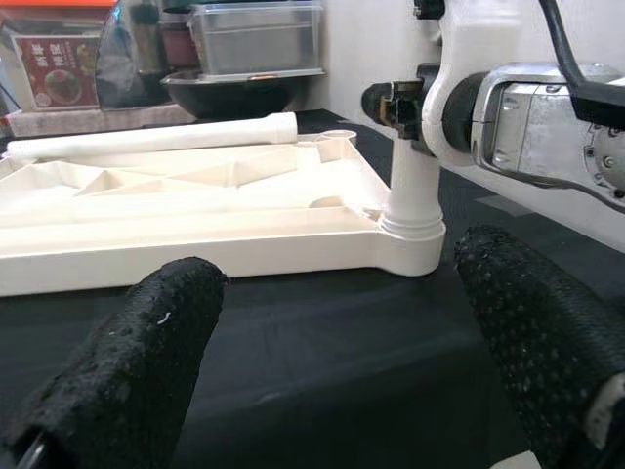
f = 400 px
the point at x=274, y=171 depth (m) = 0.517
socket position in the image = x=409, y=235
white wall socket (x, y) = No white wall socket in this image
